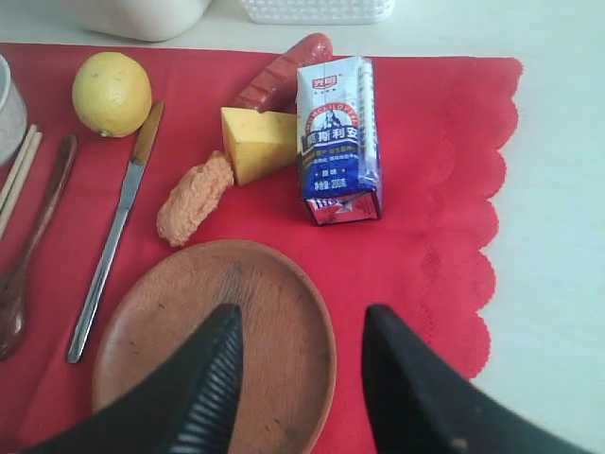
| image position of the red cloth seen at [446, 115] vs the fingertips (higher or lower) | Higher |
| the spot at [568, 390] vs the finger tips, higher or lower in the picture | Lower |
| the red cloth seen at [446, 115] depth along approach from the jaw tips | 21.9 centimetres |
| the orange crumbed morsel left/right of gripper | Left |
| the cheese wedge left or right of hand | Left |
